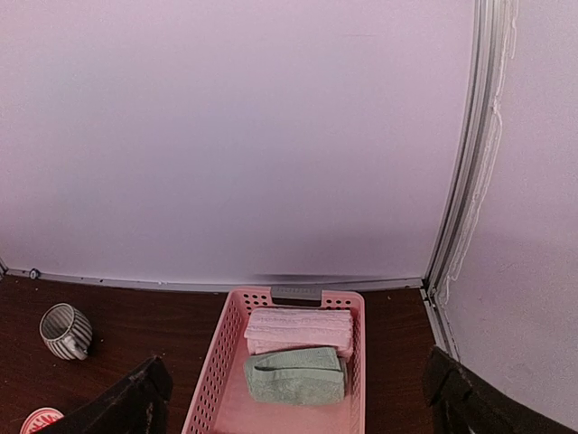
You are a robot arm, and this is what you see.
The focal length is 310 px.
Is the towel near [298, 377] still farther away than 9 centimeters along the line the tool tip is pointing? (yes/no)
yes
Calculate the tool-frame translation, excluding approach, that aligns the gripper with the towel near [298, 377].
right 0.4 centimeters, down 25.9 centimeters
